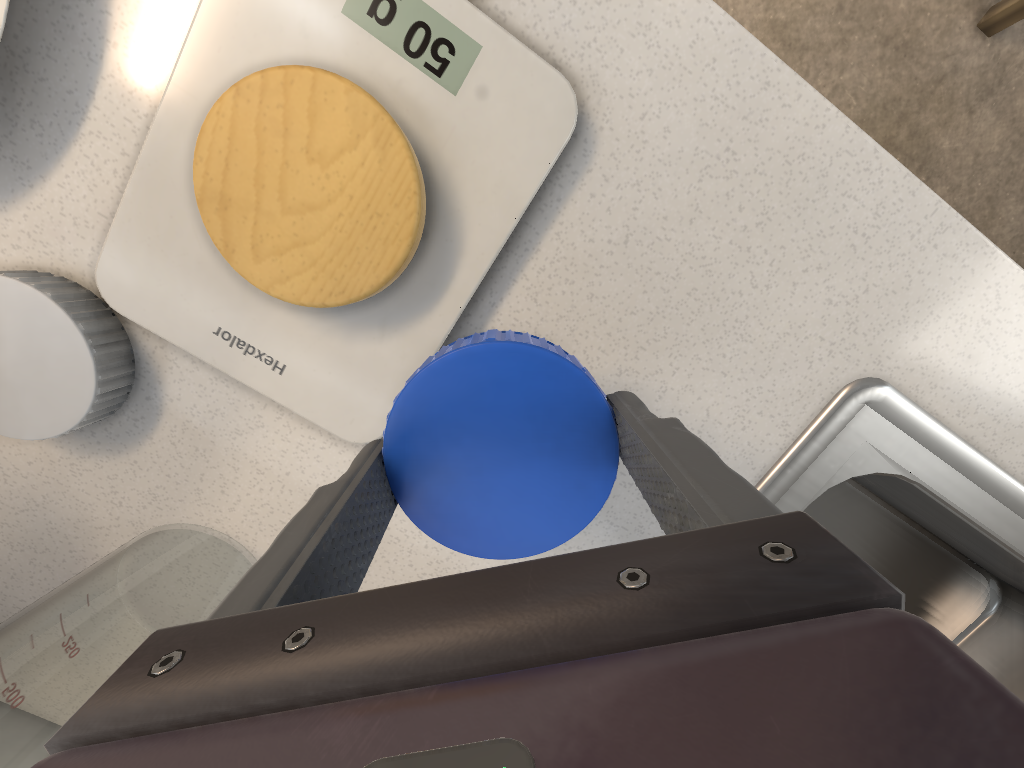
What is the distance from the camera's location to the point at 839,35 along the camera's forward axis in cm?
99.8

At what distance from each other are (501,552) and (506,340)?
0.280ft

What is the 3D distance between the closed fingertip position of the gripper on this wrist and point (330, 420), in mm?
118

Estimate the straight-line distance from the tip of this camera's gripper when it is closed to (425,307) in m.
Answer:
0.091

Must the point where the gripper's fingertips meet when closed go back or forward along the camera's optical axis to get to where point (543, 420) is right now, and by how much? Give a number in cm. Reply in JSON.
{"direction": "back", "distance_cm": 2.2}

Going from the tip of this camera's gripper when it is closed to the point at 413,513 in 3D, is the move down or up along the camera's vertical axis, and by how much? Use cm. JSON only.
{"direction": "down", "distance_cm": 2.6}

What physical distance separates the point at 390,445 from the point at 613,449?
0.273 feet

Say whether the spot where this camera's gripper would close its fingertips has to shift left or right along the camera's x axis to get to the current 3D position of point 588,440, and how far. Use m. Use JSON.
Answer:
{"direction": "right", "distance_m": 0.032}

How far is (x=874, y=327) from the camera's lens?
25.7cm

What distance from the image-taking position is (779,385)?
0.871 feet

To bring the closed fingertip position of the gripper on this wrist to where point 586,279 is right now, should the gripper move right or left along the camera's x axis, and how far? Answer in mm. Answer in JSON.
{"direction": "right", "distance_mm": 46}

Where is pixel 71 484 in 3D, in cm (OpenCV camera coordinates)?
(-27.7, 6.3, 27.7)

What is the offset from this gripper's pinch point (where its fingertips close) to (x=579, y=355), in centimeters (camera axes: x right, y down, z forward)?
(4.4, -4.1, 7.5)

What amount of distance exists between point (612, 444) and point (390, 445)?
0.083 m

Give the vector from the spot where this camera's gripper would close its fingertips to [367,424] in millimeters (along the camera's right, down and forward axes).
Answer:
(-78, -1, 66)

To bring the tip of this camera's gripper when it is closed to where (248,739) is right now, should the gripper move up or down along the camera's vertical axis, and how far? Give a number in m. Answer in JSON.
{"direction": "down", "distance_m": 0.017}

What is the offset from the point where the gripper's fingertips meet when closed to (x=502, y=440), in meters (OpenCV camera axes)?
(0.000, -0.003, -0.020)

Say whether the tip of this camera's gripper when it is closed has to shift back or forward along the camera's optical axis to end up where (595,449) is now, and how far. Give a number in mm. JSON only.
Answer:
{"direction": "back", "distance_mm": 19}

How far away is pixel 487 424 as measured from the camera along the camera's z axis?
0.162 metres

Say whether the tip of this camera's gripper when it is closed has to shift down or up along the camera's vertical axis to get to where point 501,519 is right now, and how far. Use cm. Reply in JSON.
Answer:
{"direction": "down", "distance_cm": 2.9}
